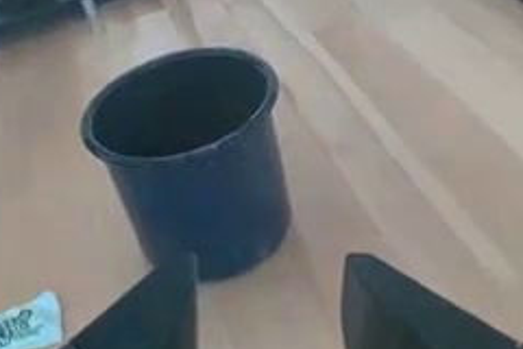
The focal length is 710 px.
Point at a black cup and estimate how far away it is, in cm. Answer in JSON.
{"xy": [192, 160], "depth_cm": 32.1}
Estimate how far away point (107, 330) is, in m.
0.08
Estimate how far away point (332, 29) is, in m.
0.56
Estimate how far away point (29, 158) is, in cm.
51.6
